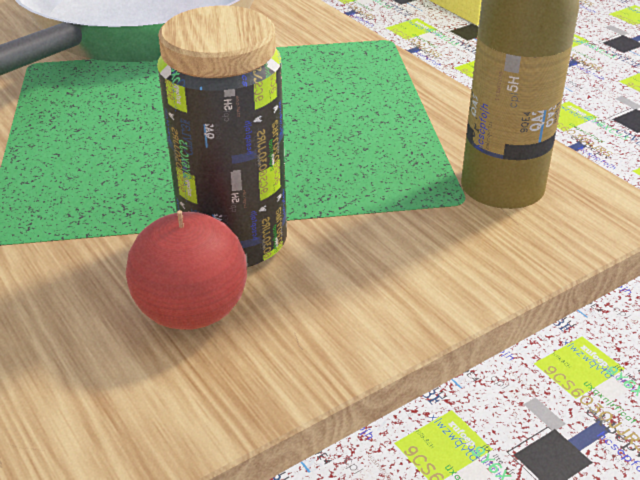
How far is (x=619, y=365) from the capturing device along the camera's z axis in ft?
5.242

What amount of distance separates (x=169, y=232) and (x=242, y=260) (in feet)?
0.146

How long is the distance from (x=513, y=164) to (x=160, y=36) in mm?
248

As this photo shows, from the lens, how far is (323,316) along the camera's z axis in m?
0.528

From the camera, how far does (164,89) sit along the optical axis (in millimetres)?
494

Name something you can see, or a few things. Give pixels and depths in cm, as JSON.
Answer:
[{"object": "jar", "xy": [226, 122], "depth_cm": 48.9}]

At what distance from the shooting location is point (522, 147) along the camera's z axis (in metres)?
0.581

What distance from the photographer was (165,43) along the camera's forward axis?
0.478 m

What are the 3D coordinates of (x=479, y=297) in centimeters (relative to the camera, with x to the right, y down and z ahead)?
(9.8, 3.5, 54.1)

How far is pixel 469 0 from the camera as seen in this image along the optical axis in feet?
8.889

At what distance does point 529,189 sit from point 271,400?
24.5cm

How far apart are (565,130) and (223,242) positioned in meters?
1.891

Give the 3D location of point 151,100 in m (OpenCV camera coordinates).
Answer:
(-0.140, -0.116, 0.733)

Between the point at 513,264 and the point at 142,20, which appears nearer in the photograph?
the point at 513,264

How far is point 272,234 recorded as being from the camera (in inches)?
21.76

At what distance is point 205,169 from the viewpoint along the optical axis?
20.03 inches

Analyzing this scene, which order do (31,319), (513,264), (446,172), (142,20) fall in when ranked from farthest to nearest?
(142,20)
(446,172)
(513,264)
(31,319)

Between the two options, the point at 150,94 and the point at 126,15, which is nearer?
the point at 150,94
